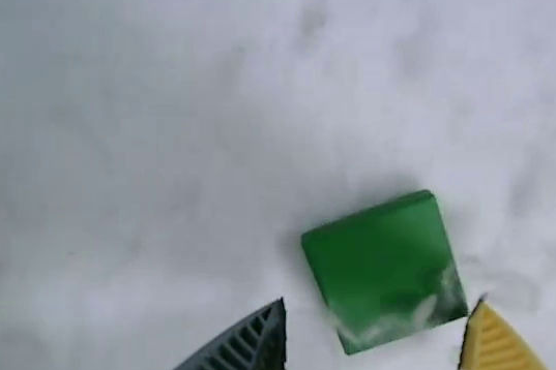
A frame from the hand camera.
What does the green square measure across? Probably around 0.035 metres.
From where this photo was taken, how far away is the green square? Around 0.120 metres.
